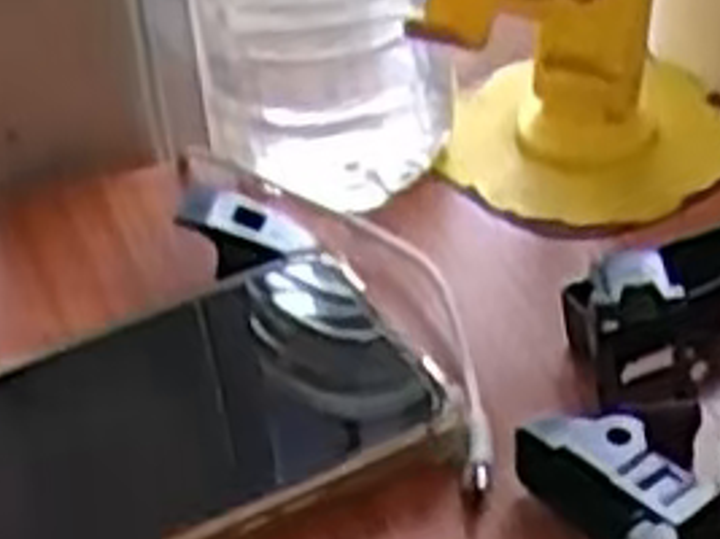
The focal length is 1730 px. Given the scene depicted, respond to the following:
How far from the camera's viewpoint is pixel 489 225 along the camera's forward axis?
49.6 cm

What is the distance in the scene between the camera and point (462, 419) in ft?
1.341

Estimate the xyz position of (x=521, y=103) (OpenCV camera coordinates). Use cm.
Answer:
(4.9, -5.0, 52.3)

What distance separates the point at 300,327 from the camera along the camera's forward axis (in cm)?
52.3

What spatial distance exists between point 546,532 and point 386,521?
0.037 m

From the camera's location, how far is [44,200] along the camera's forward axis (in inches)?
20.34

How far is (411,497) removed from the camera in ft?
1.318

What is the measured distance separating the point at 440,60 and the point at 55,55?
186 millimetres

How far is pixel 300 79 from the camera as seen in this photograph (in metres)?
0.468

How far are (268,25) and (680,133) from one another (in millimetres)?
131

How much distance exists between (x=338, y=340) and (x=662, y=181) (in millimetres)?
110

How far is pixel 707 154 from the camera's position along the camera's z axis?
1.705 ft

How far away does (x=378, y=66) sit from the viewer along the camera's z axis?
0.464m

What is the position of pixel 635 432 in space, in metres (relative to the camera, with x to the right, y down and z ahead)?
(0.061, 0.037, 0.383)

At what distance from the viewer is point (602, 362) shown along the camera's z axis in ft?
1.407

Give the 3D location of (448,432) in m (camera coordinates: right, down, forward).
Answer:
(0.021, 0.038, 0.405)
